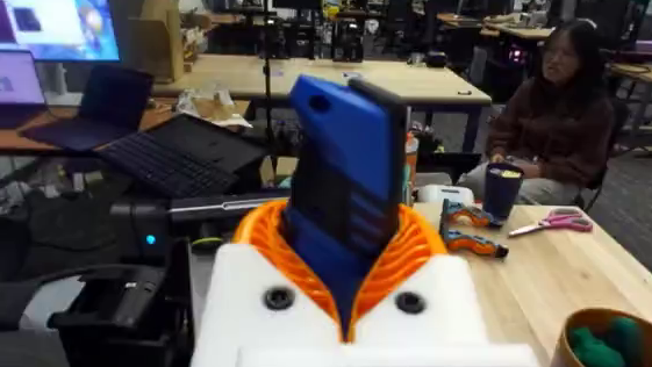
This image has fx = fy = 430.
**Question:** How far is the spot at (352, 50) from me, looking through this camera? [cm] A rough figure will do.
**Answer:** About 275 centimetres.

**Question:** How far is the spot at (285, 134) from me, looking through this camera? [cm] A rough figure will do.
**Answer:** About 258 centimetres.

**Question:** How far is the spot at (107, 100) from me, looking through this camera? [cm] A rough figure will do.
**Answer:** About 162 centimetres.

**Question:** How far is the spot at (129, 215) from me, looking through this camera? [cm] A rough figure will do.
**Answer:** About 159 centimetres.

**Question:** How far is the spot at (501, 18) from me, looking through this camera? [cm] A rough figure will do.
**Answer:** About 505 centimetres.

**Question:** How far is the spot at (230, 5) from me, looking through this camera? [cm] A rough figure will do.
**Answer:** About 466 centimetres.

